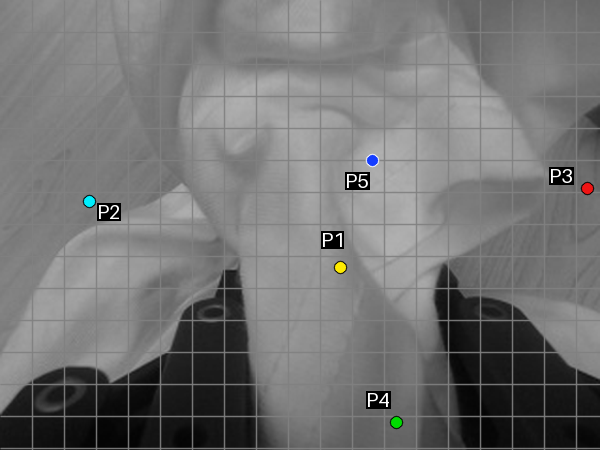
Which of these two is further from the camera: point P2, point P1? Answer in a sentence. Between point P2 and point P1, the greater distance from the camera belongs to point P2.
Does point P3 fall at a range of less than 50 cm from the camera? yes
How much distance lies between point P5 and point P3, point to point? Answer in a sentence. The 3D distance between point P5 and point P3 comes to 16.9 cm.
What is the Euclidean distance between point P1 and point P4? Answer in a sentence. A straight line from point P1 to point P4 would be 2.7 cm long.
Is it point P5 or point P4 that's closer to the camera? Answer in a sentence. Weighing point P5 against point P4 for camera distance, the nearer is point P4.
